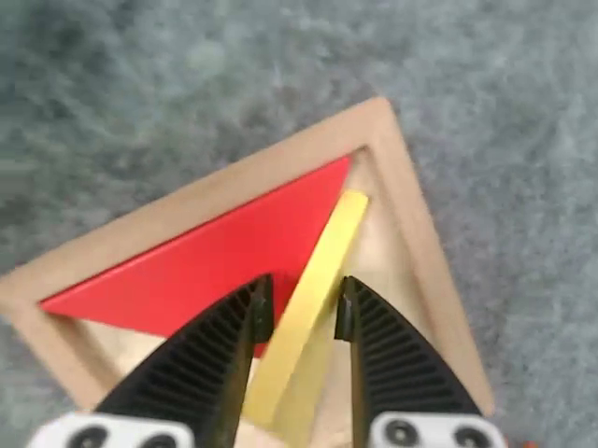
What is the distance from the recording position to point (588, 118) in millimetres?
152

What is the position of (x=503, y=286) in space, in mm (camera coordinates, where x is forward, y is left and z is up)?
(166, -81, -26)

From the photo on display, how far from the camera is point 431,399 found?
0.083 metres

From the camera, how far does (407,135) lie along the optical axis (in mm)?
143

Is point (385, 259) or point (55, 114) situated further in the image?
point (385, 259)

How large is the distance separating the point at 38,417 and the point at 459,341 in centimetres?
15.7

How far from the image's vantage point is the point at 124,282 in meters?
0.139

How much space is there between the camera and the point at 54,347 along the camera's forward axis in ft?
0.458

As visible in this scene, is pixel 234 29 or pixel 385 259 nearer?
pixel 234 29

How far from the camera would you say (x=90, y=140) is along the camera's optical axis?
0.128 metres

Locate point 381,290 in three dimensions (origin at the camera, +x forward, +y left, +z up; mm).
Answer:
(158, -33, -27)

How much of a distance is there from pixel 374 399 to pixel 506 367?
0.123 metres

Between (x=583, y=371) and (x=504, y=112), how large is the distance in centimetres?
12.4

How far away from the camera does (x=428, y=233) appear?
151mm

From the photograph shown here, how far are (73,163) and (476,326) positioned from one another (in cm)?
15.7

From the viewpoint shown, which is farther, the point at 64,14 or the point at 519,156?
the point at 519,156

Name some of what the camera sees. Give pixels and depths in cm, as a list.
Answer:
- red triangle [201, 264]: 14.2 cm

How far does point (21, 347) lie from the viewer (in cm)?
14.2
